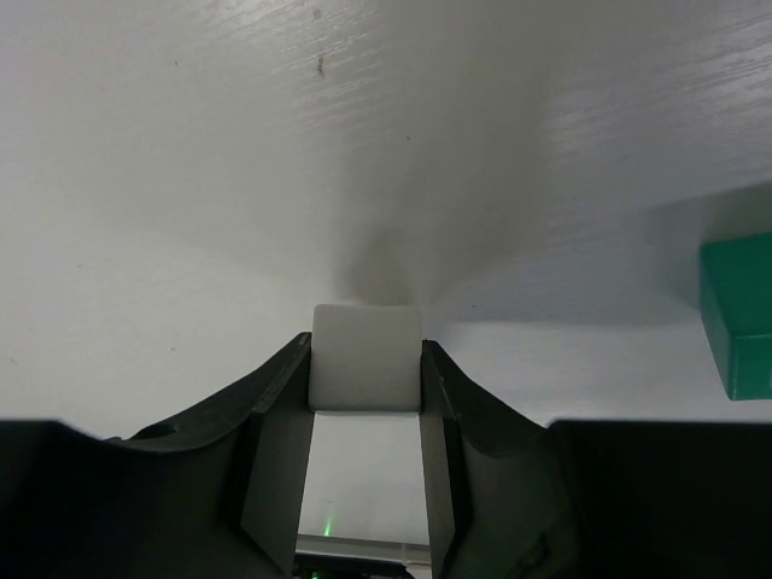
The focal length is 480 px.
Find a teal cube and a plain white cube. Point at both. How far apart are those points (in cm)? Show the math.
Teal cube: pixel (736, 268), depth ≈ 11.3 cm
Plain white cube: pixel (366, 346), depth ≈ 13.1 cm
Difference across the image ≈ 9.2 cm
Depth difference = 13.1 - 11.3 = 1.8 cm
Total distance = sqrt(difference across the image^2 + depth difference^2) = sqrt(9.2^2 + 1.8^2) = 9.4 cm
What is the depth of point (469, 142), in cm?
11.6
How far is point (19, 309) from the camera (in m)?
0.221
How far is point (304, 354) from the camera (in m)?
0.124
